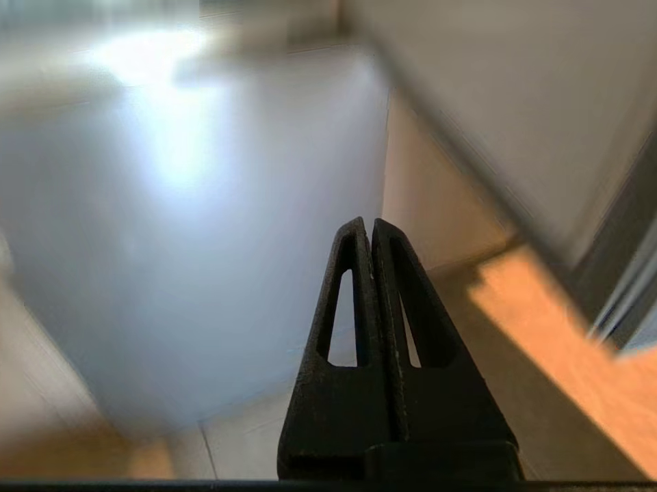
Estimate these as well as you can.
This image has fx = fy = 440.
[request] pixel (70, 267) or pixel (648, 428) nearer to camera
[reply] pixel (70, 267)
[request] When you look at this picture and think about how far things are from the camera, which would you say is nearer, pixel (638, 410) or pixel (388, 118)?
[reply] pixel (388, 118)
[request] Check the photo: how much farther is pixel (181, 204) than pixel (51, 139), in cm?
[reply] 12.8 cm
